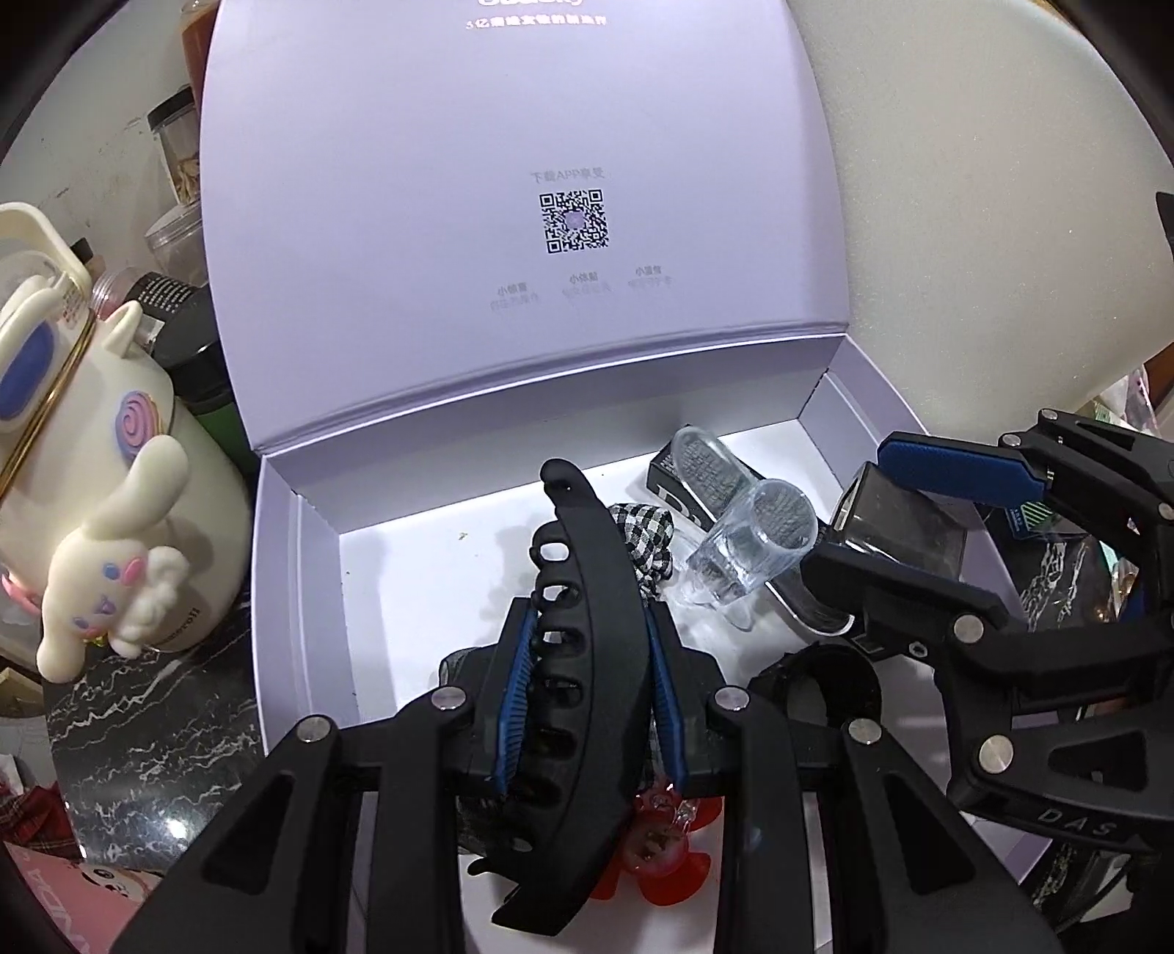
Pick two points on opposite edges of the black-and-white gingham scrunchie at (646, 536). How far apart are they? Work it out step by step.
Real span ~ 2.8 cm
Edges: (636, 503), (666, 581)
Span in the image = sqrt((666 - 636)**2 + (581 - 503)**2) = 84 px
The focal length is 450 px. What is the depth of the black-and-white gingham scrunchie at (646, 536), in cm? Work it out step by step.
Distance from the camera = focal length * real span / span in the image = 450 * 2.8 / 84 = 15.0 cm
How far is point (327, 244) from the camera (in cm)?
9.6
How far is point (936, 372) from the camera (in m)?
0.141
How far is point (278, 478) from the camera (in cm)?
12.0
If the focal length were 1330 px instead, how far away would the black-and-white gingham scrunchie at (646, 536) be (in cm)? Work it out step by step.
Distance from the camera = focal length * real span / span in the image = 1330 * 2.8 / 84 = 44.3 cm
